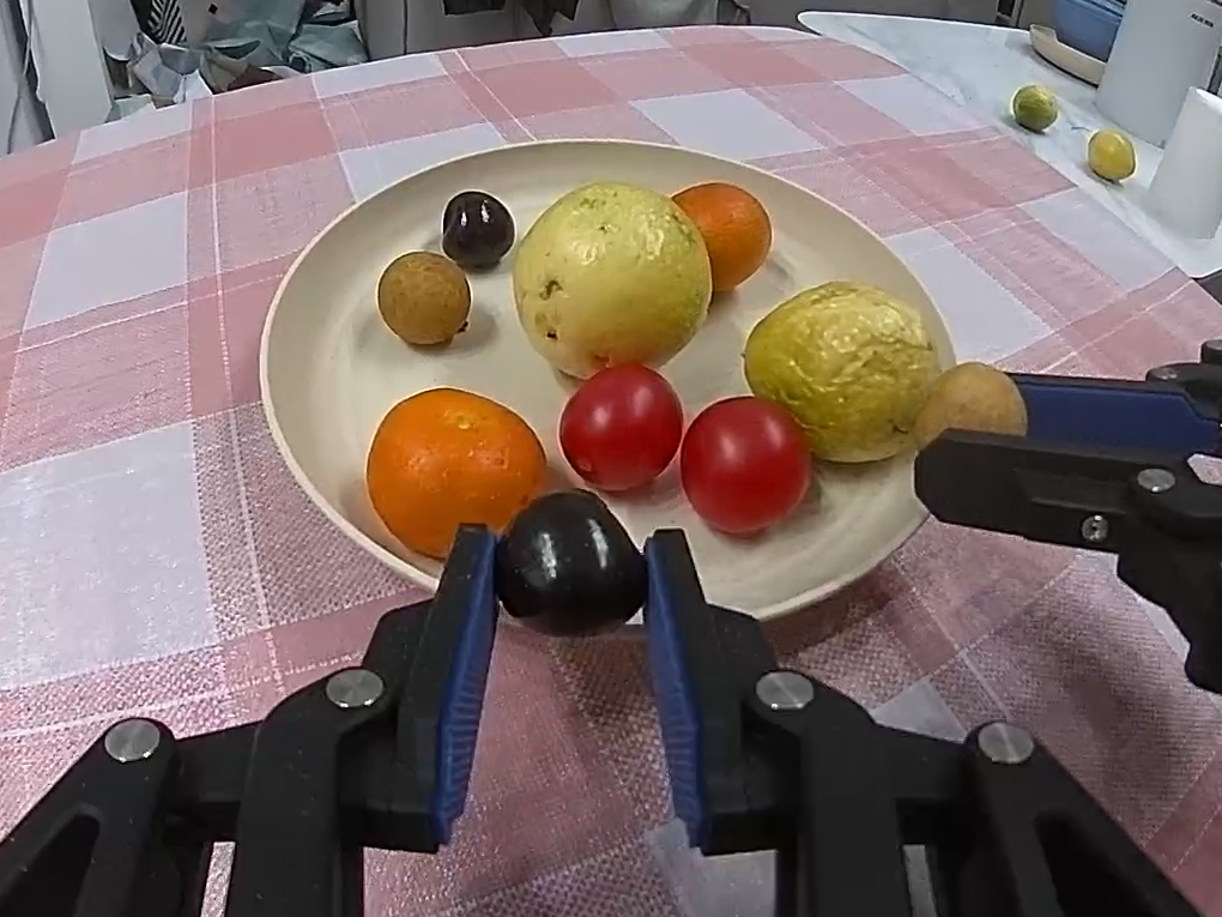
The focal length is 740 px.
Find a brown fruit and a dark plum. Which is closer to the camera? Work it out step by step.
Brown fruit: at (971, 400), depth ≈ 13.2 cm
Dark plum: at (569, 562), depth ≈ 11.1 cm
Comparison: 11.1 < 13.2
Answer: dark plum
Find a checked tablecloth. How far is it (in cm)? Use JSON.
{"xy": [88, 446], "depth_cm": 18.8}
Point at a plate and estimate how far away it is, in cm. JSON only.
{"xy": [327, 350], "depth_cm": 20.8}
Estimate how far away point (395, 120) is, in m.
0.35
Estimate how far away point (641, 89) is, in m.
0.38
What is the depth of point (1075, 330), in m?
0.25
